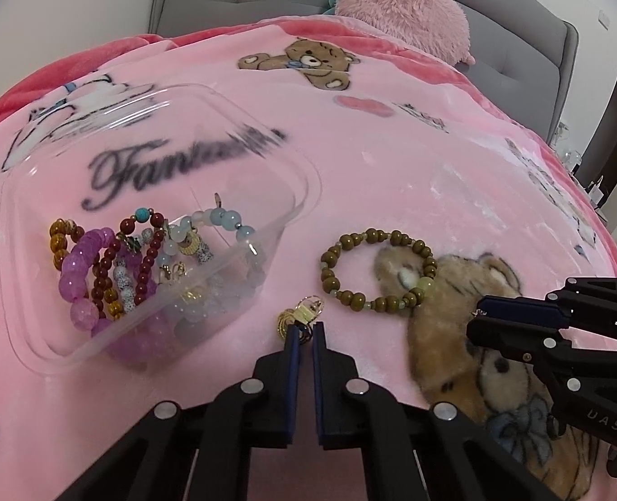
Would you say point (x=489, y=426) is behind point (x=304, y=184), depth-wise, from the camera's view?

No.

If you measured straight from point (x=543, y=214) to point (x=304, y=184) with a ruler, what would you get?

30.0 cm.

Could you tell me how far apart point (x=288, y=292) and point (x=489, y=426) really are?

13.1 cm.

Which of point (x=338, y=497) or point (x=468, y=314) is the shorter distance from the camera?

Point (x=338, y=497).

